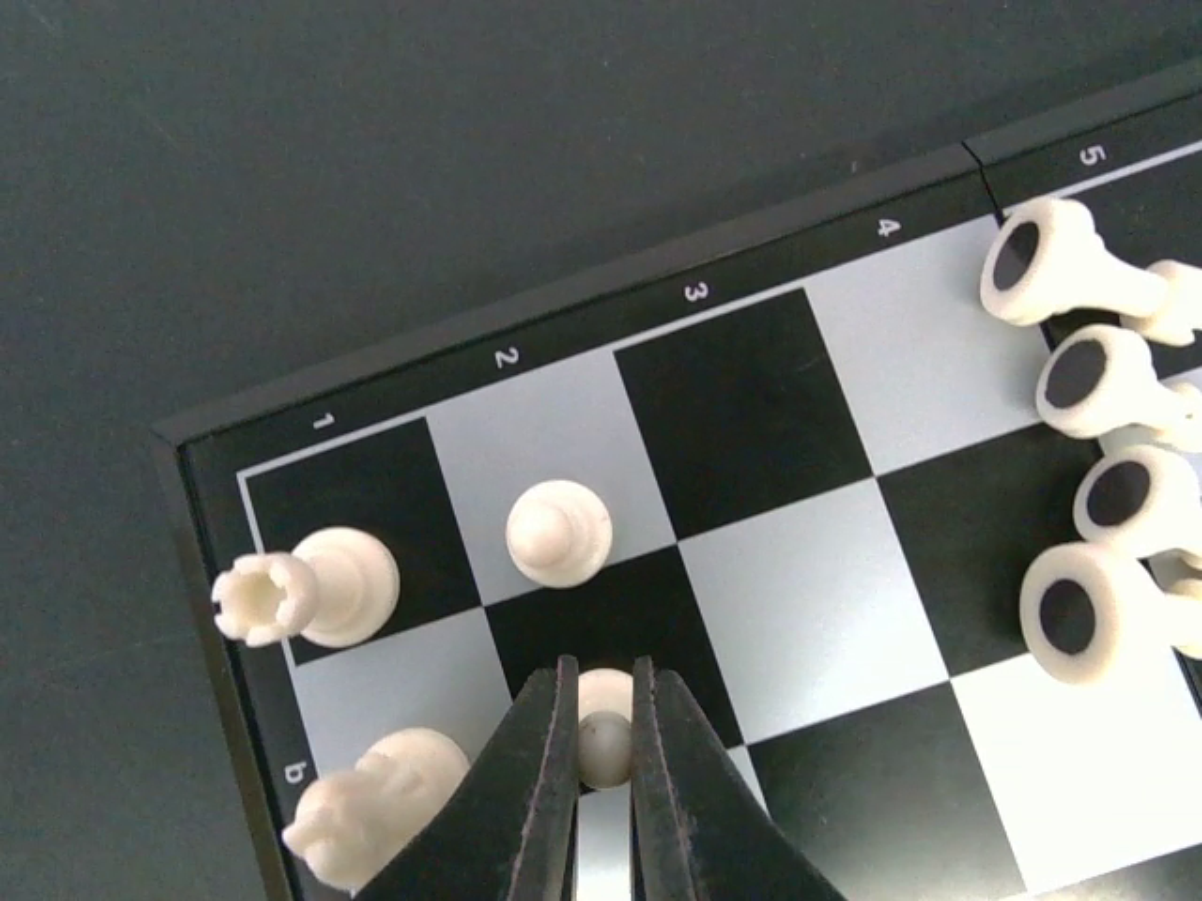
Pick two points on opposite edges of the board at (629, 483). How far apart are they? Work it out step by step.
Physical span ≈ 14.3 cm
Edges: (164, 483), (1077, 483)
Span in pixels = 1077 - 164 = 913 px
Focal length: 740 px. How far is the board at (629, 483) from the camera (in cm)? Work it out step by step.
Distance from the camera = focal length × physical span / span in pixels = 740 × 14.3 / 913 = 11.6 cm
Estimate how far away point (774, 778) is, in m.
0.108
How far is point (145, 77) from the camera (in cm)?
14.5
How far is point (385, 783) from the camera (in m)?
0.097
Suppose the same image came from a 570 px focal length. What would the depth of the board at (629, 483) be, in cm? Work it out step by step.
Distance from the camera = focal length × physical span / span in pixels = 570 × 14.3 / 913 = 8.9 cm
